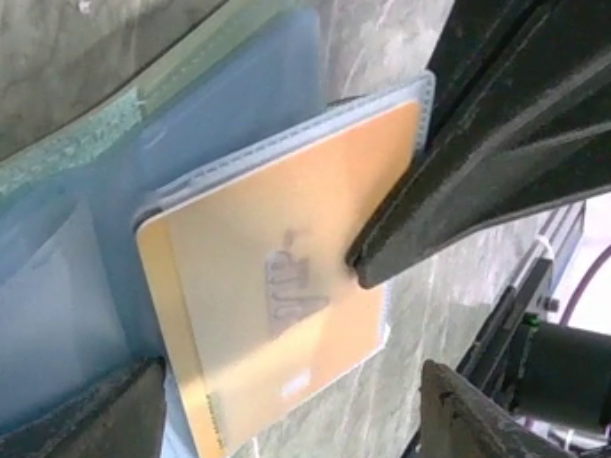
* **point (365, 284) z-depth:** 160 millimetres
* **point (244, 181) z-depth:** 129 millimetres
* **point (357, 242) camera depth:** 155 millimetres
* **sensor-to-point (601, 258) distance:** 730 millimetres
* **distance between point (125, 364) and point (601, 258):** 668 millimetres
